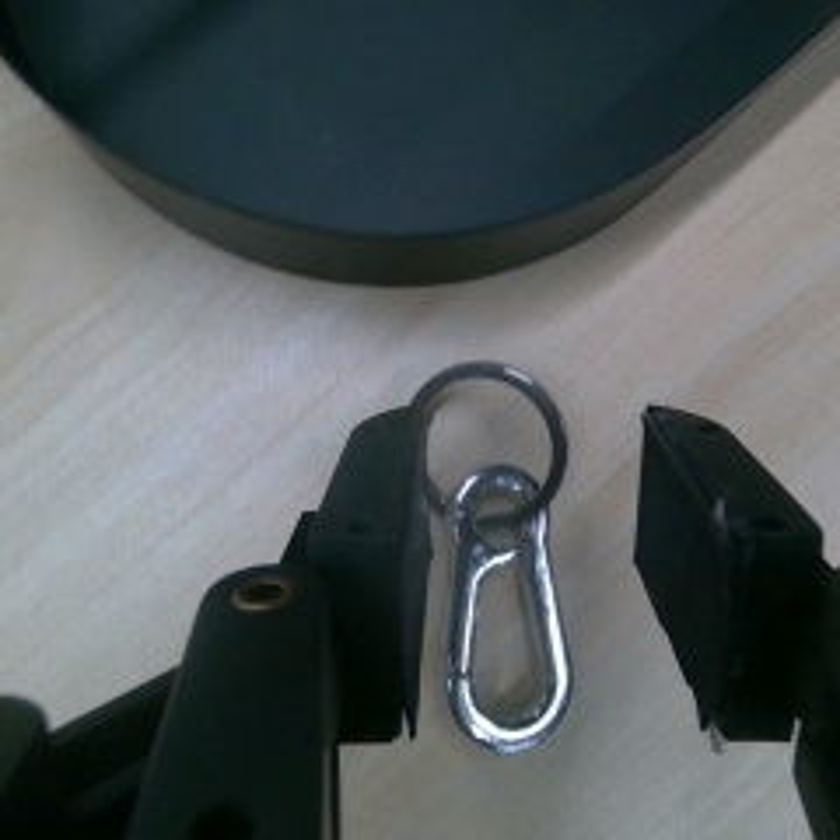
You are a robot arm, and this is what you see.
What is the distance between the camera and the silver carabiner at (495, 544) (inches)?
5.4 inches.

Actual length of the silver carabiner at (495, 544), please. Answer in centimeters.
5.0 centimeters.

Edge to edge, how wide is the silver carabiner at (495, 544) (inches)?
0.7 inches.

